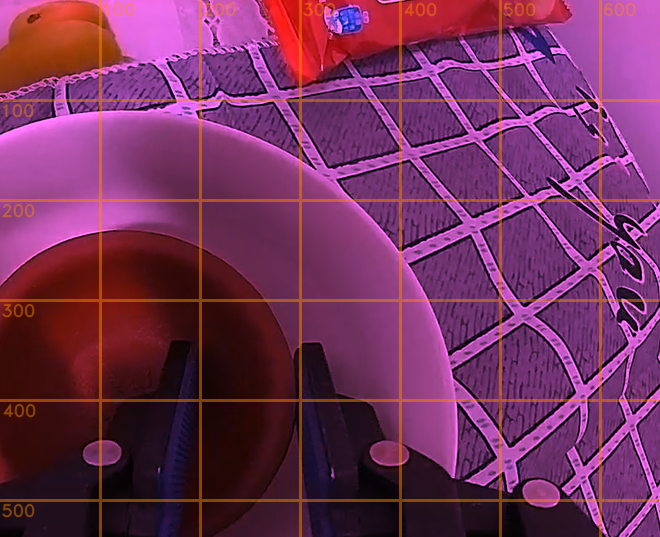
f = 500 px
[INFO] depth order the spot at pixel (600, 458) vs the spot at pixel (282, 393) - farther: spot at pixel (600, 458)
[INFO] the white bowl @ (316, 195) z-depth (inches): 4.2
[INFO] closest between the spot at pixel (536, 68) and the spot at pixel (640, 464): spot at pixel (640, 464)
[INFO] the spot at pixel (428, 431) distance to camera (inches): 3.9
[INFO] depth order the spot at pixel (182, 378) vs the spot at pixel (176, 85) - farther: spot at pixel (176, 85)
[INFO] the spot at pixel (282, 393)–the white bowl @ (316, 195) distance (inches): 1.7
